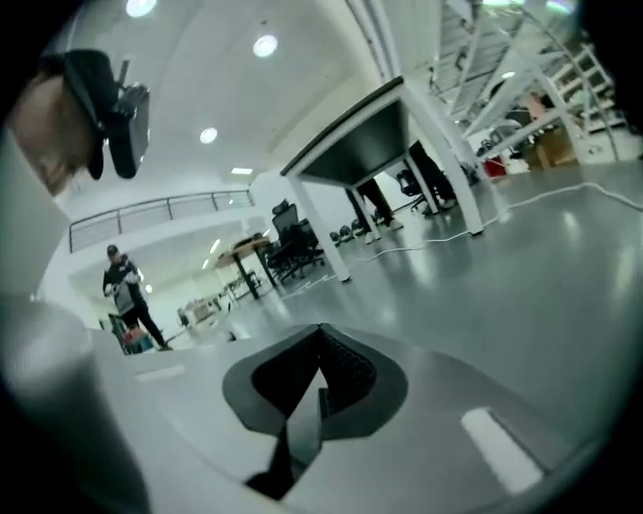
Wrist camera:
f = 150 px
is the point at <296, 179> further away than 200 centimeters from cam No
What's the range from the camera to the point at <217, 237> (centimeters)? Roughly is fine. Roughly 487 centimeters
Camera-to-point at <442, 154> range (centimeters)? Roughly is fine. Roughly 45 centimeters
What's the camera's distance to the point at <252, 289> (centimeters)? Roughly is fine. Roughly 215 centimeters
